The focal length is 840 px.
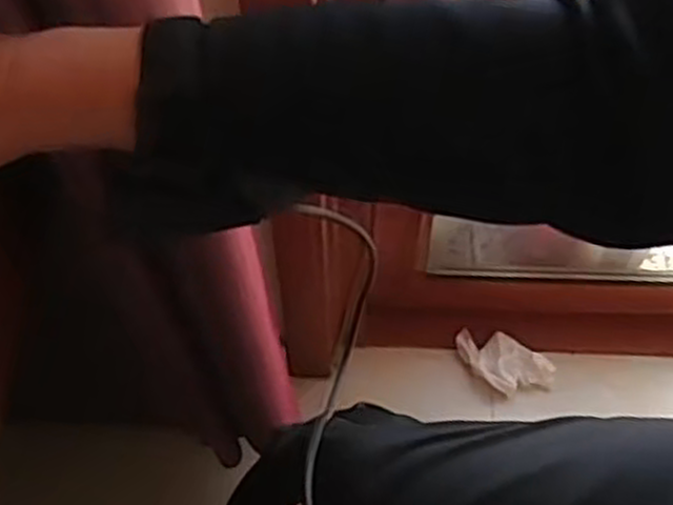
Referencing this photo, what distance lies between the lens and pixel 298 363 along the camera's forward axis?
115.5cm

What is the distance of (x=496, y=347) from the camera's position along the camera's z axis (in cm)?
116.6

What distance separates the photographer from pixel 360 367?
1.16m

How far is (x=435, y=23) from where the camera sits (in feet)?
1.10

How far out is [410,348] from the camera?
3.855 ft

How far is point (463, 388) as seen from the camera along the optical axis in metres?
1.15

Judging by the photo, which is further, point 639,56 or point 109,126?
point 109,126

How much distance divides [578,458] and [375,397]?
690 millimetres

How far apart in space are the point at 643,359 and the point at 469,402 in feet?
0.84

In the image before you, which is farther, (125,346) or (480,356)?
(480,356)

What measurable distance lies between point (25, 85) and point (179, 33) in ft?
0.22

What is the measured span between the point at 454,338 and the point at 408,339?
0.07 metres

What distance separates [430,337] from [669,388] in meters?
0.34

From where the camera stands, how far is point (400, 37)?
0.34 meters

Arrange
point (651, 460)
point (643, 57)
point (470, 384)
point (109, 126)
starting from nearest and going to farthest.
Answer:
1. point (643, 57)
2. point (109, 126)
3. point (651, 460)
4. point (470, 384)

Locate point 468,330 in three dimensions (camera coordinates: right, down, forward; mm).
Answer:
(185, 110, 1173)

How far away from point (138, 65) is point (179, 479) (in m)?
0.83

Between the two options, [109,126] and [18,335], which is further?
[18,335]

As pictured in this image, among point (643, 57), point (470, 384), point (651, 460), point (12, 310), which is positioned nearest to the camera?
point (643, 57)

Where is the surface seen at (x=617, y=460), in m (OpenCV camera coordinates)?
(0.154, 0.114, 0.461)

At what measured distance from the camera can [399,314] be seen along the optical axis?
116.9 cm

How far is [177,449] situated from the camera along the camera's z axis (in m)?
1.09

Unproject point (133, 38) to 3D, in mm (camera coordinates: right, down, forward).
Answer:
(-85, -89, 347)
